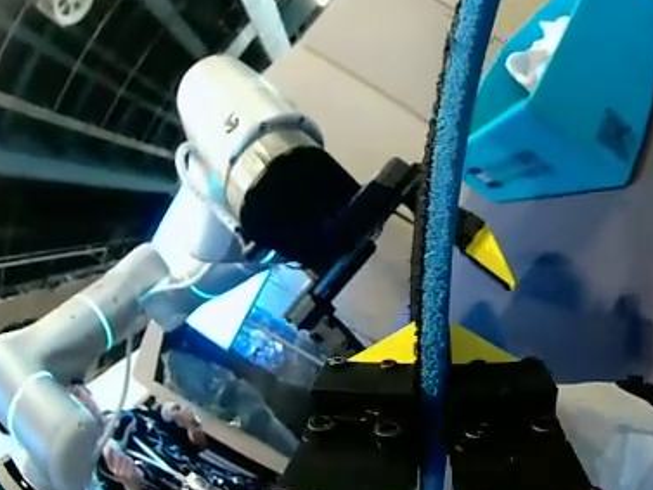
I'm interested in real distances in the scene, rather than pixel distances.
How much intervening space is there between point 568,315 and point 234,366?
2.321m

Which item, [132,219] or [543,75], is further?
[132,219]

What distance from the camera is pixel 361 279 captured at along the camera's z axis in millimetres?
2003

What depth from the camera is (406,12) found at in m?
2.002

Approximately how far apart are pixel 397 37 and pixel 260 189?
7.489 ft

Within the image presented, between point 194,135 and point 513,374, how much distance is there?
33.3 cm

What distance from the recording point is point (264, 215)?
0.672ft

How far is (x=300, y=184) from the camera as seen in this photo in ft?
0.675

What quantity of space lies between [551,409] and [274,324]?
2.221 metres

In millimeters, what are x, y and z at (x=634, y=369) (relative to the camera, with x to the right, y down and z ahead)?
(202, 100, 177)

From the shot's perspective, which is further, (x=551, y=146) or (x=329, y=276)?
(x=551, y=146)

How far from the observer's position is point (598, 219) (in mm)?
299

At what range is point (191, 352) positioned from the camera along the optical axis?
2.338 metres

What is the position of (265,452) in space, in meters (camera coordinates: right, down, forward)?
(-0.558, 1.541, 2.409)

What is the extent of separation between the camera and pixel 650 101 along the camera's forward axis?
0.834ft

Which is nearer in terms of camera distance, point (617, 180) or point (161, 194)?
point (617, 180)

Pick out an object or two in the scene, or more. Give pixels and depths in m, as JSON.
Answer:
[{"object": "blue underside", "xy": [463, 111], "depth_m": 0.060}]

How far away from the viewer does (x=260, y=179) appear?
0.619ft
